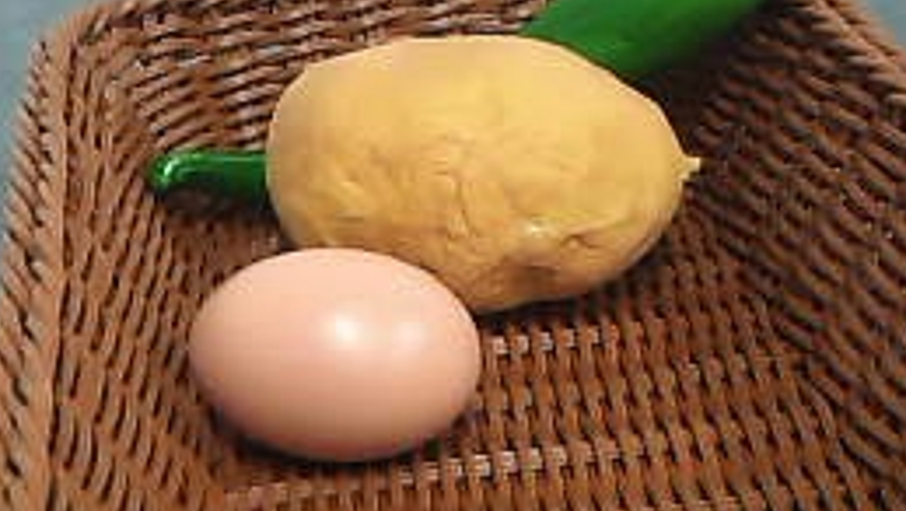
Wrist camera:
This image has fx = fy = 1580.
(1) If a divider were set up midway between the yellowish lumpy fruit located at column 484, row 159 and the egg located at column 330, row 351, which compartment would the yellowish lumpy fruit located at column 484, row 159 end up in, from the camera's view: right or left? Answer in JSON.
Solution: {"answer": "right"}
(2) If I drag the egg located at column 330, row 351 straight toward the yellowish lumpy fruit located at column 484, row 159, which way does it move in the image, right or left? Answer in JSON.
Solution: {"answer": "right"}
